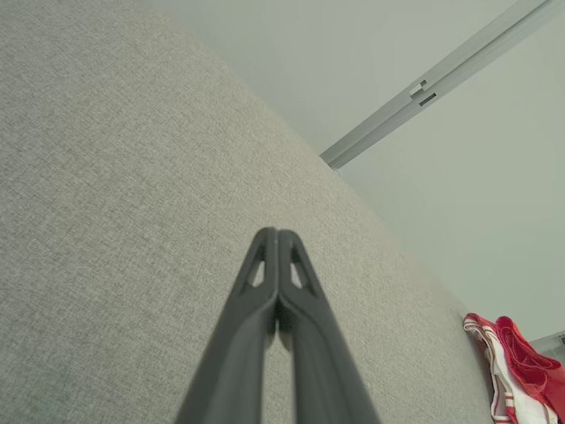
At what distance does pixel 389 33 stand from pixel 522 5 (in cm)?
21.4

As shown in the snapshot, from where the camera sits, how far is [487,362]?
19.85 inches

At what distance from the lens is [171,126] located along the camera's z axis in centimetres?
26.1

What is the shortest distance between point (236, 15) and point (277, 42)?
8.6 cm

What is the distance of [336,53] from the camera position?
676 mm

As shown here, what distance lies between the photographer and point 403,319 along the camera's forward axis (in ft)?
1.22

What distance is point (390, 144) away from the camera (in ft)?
2.61

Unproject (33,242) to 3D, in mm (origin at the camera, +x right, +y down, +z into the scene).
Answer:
(-111, 14, 155)

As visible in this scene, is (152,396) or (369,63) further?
(369,63)

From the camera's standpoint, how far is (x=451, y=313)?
20.18 inches

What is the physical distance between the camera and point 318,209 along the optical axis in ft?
1.19

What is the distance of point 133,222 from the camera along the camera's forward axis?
19.6cm

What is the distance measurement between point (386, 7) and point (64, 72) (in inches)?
22.63

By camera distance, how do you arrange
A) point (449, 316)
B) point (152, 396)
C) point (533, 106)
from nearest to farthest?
point (152, 396) < point (449, 316) < point (533, 106)

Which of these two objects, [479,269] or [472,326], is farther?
[479,269]

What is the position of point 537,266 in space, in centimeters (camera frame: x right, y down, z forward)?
(68.2, 14.7, 98.9)

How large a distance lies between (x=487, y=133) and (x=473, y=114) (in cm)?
5.7

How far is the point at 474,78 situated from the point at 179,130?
643 mm

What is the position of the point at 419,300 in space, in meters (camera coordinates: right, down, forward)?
(0.162, 0.104, 0.434)

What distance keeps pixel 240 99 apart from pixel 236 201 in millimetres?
148

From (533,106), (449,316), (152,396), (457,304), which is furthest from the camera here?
(533,106)

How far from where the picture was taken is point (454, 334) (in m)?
0.47

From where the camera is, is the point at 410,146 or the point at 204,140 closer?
the point at 204,140
